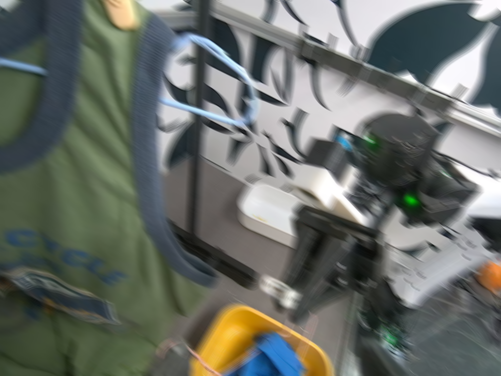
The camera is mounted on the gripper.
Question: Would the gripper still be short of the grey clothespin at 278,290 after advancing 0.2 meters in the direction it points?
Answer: no

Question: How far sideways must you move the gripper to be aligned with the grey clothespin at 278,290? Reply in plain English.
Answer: The side-to-side move that centers the gripper on the grey clothespin at 278,290 is 0.007 meters to the right.

